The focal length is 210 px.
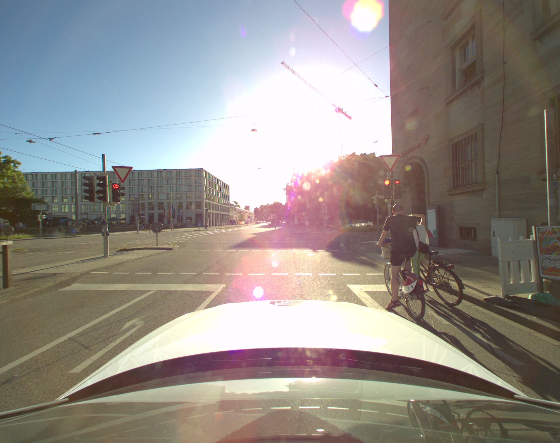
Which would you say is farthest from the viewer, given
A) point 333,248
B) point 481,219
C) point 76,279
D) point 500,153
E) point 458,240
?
point 333,248

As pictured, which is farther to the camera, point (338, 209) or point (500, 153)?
point (338, 209)

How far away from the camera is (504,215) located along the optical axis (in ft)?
23.4

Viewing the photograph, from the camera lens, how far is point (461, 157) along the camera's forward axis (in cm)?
878

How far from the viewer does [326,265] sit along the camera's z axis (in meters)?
7.54

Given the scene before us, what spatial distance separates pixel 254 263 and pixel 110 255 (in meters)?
7.02

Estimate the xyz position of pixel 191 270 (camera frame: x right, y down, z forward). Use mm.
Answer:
(-2977, 1586, 6752)

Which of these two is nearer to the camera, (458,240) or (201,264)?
(201,264)

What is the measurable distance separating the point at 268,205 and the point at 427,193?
230ft

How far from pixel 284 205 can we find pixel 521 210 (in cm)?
7329

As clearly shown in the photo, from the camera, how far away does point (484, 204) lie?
7867mm

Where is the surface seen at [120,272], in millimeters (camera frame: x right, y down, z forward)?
(-5222, 1625, 6673)

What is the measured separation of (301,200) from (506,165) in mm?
38945

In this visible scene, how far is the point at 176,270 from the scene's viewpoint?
6775mm

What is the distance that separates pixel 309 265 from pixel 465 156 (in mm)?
8122

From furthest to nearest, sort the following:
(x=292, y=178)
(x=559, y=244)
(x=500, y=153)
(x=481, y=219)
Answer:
(x=292, y=178), (x=481, y=219), (x=500, y=153), (x=559, y=244)

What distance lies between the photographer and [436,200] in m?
10.4

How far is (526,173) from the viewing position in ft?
21.2

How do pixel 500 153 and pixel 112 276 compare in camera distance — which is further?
pixel 500 153

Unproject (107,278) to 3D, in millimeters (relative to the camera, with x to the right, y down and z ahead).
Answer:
(-4909, 1592, 5821)

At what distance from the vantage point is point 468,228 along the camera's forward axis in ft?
28.5

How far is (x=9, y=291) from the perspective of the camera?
453 centimetres

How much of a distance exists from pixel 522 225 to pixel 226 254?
10872mm
